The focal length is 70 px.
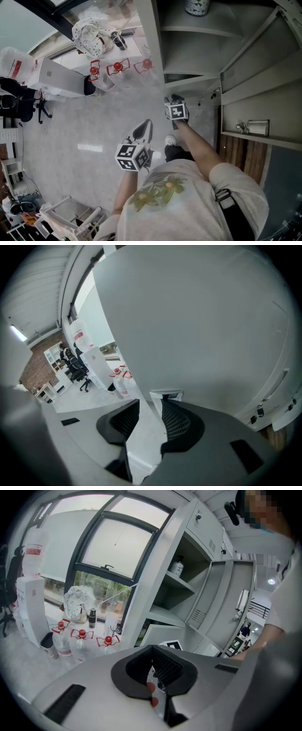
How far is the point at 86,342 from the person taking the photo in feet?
2.830

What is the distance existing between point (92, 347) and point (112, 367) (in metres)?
0.511

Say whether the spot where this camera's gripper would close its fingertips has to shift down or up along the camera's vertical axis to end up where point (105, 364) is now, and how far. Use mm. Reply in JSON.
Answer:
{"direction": "up", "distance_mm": 54}

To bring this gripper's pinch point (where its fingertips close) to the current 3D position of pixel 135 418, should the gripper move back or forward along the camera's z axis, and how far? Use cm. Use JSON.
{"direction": "back", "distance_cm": 1.9}

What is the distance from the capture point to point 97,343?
1.596 meters

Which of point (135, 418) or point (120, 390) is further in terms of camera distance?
point (120, 390)

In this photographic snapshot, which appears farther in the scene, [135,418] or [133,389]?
[133,389]

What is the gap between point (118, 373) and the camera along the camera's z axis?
790 millimetres

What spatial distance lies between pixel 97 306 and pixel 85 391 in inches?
77.85

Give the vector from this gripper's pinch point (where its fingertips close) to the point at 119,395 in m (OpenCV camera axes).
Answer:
(-0.455, 0.425, 0.876)

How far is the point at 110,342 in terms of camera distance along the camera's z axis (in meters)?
1.361

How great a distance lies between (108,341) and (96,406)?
1300 mm

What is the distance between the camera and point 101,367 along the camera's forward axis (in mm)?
1044

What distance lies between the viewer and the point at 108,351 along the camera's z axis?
1749 mm

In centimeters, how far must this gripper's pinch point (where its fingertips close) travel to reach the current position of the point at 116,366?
126.9

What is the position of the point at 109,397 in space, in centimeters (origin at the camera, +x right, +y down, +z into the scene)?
(-71.4, 59.9, 109.5)

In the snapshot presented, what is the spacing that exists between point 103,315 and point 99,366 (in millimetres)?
940

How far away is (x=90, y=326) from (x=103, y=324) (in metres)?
0.632

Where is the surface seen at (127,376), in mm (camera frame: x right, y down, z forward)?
(-234, 129, 701)

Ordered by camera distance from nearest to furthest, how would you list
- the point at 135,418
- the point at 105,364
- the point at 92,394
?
the point at 135,418 < the point at 105,364 < the point at 92,394

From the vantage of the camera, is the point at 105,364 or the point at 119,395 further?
the point at 105,364

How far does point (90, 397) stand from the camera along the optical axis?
119.2 cm

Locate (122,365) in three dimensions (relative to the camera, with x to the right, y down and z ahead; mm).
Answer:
(-361, 24, 911)

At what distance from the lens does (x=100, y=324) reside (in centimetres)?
117.1

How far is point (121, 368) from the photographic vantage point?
865 millimetres

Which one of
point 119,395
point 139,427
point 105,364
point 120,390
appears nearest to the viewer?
point 139,427

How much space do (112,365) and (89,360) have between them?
471 mm
